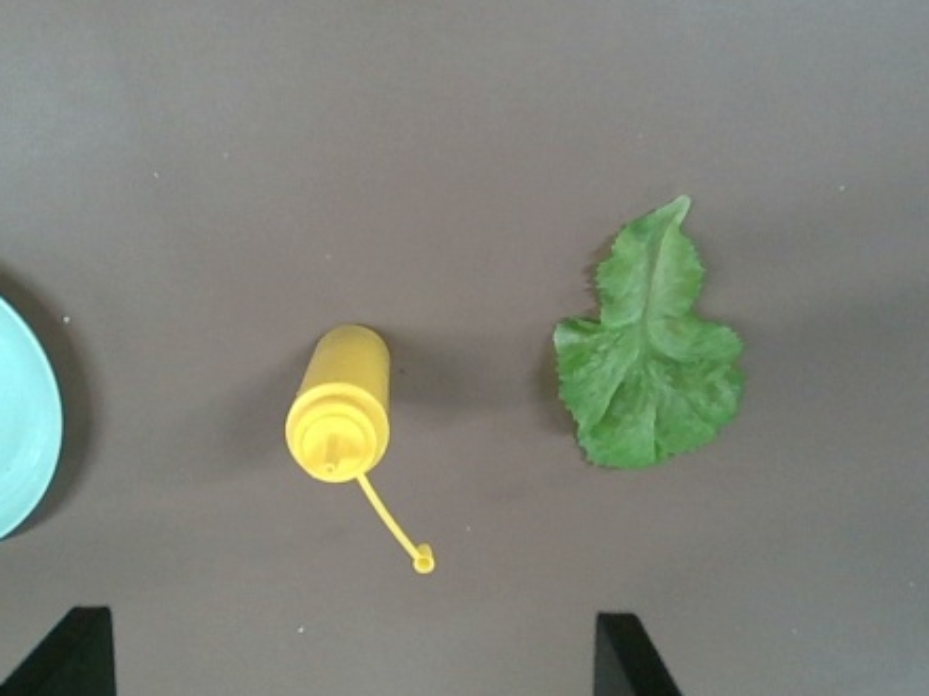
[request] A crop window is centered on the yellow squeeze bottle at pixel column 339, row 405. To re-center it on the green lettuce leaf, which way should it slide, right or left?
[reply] right
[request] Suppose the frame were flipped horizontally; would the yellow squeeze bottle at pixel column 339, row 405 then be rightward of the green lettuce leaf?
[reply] yes
